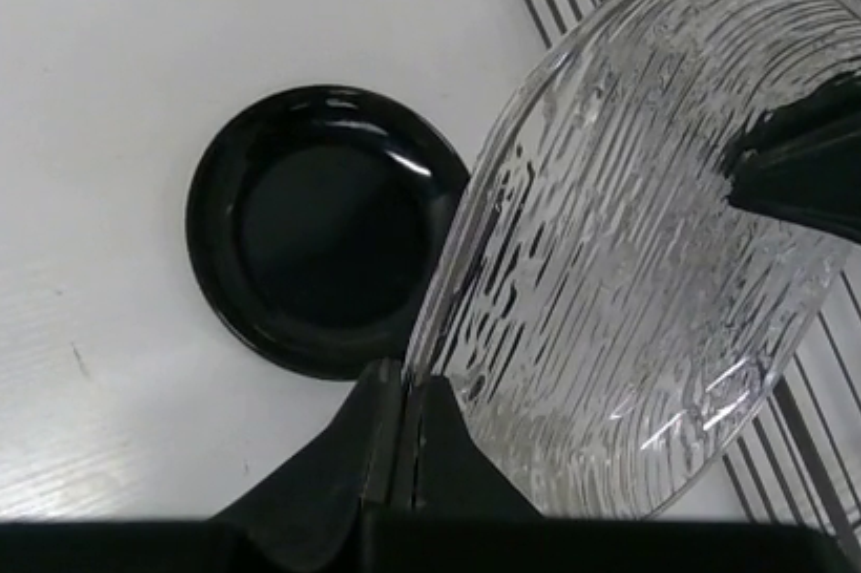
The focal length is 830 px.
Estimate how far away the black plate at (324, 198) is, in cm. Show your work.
True size: about 14.4 cm
Edge pixels: (266, 355), (362, 91)
Size in the image = sqrt((362 - 266)^2 + (355 - 91)^2) = 281 px
Distance from the camera = focal length * true size / size in the image = 830 * 14.4 / 281 = 42.5 cm
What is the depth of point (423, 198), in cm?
43.4
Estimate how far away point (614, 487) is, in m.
0.222
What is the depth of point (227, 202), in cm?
39.2
